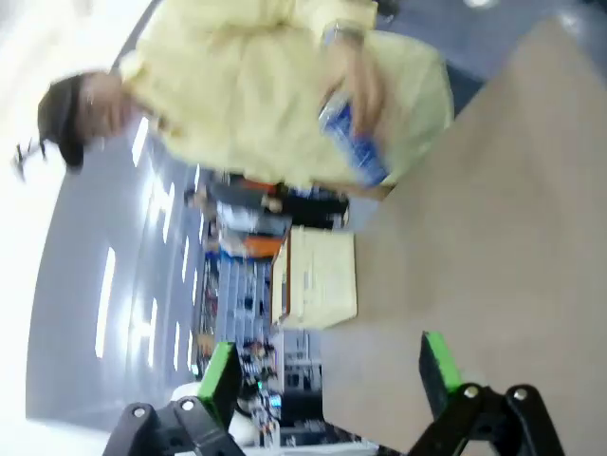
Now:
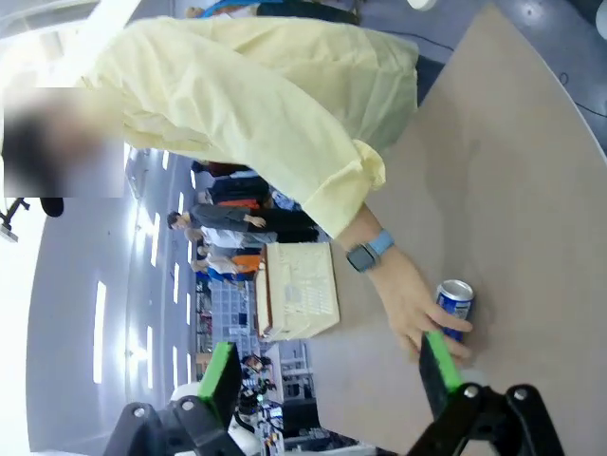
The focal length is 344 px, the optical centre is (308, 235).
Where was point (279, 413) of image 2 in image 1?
[278, 403]
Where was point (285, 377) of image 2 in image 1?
[286, 366]
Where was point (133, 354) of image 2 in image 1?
[136, 329]
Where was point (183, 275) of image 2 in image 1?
[193, 254]
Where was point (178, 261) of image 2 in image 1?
[189, 240]
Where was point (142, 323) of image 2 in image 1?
[148, 299]
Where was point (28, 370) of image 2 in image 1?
[30, 337]
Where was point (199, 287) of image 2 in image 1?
[207, 267]
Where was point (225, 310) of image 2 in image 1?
[231, 293]
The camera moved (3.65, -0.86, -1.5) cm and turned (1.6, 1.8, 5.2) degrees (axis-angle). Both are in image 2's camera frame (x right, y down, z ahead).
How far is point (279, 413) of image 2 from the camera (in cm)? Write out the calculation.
Same point in image 1: (278, 403)
Lens distortion: too large to triangulate
Depth ≈ 299.5 cm
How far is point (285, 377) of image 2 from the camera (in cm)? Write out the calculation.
Same point in image 1: (286, 366)
Lens distortion: too large to triangulate
Depth ≈ 339.9 cm
